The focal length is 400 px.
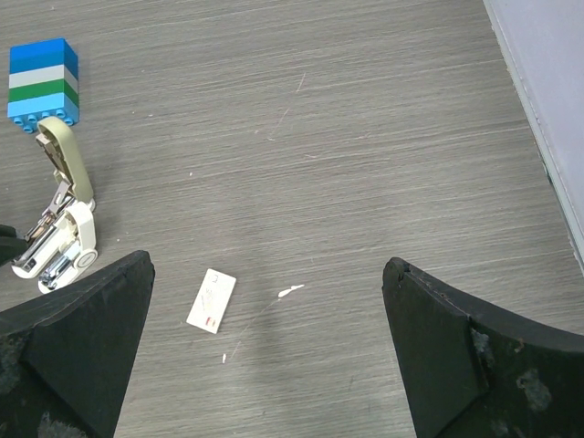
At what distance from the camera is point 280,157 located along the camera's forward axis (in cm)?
42.8

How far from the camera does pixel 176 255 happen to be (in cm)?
39.7

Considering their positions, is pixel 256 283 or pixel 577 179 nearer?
pixel 256 283

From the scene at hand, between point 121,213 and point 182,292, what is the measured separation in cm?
11.0

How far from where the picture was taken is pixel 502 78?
456mm

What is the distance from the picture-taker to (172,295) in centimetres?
38.6

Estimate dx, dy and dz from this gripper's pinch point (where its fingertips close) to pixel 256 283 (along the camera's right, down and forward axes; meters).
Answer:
(-0.025, 0.046, 0.240)

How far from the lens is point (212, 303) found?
0.36 m

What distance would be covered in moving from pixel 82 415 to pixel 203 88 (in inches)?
16.40

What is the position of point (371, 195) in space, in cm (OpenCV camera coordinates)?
(8.2, -2.4, 41.5)

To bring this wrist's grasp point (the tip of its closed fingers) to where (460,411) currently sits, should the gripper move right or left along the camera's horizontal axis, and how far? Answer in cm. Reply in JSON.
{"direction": "right", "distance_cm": 4.8}

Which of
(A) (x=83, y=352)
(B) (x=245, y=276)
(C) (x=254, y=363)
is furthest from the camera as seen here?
(B) (x=245, y=276)

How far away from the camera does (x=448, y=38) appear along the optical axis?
47.3cm

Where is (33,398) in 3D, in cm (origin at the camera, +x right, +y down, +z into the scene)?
(-5.1, 3.5, 7.4)

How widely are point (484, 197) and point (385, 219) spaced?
106 mm

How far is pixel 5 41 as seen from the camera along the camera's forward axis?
48.0 cm

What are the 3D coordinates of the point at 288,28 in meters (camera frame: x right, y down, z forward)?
(-0.004, -0.232, 0.479)

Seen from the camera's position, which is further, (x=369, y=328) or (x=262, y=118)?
(x=262, y=118)

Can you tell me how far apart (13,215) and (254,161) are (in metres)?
0.27

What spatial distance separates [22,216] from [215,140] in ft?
0.74

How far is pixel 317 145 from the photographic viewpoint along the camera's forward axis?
0.43 m

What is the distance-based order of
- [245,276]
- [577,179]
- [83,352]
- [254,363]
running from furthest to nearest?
[577,179]
[245,276]
[254,363]
[83,352]

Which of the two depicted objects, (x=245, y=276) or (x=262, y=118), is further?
(x=262, y=118)

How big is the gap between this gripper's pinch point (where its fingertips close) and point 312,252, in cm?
25.1

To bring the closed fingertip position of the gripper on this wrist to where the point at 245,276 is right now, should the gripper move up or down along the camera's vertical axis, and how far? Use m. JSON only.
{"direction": "down", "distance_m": 0.039}

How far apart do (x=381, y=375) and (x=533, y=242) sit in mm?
201

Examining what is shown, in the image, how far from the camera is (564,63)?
430mm
